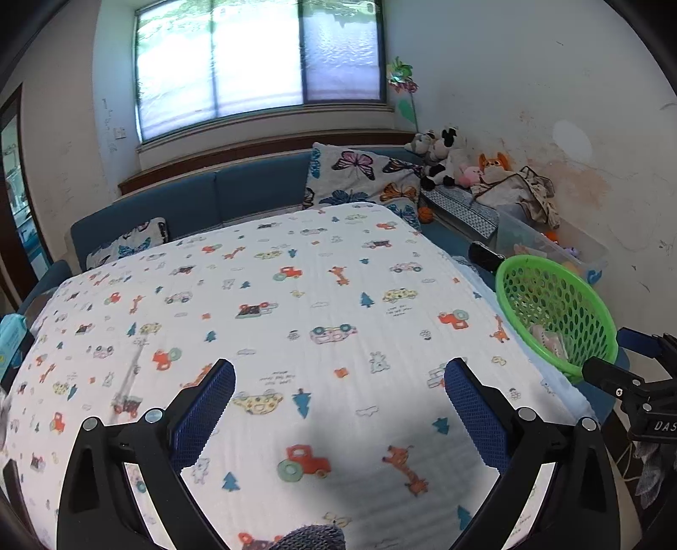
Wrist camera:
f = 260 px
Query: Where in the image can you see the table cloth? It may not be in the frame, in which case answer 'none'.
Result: (296, 317)
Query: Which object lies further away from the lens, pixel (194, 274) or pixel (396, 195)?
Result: Pixel (396, 195)
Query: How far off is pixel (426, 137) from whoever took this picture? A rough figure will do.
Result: Roughly 1.24 m
